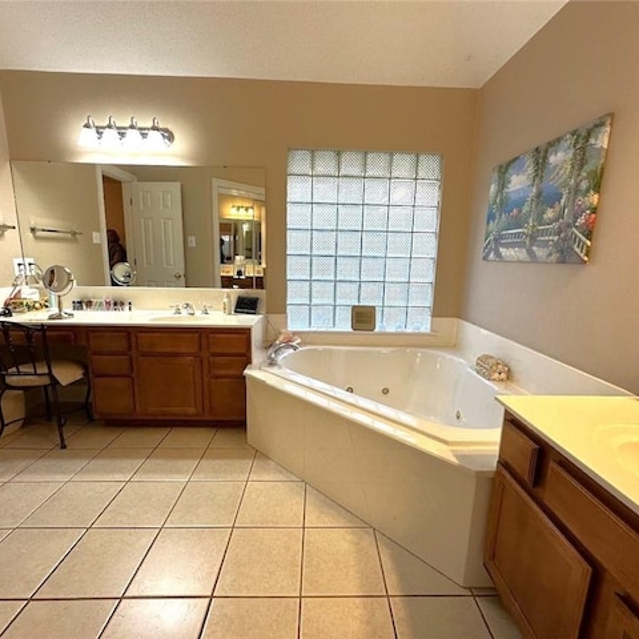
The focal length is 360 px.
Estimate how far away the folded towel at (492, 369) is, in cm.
216.6
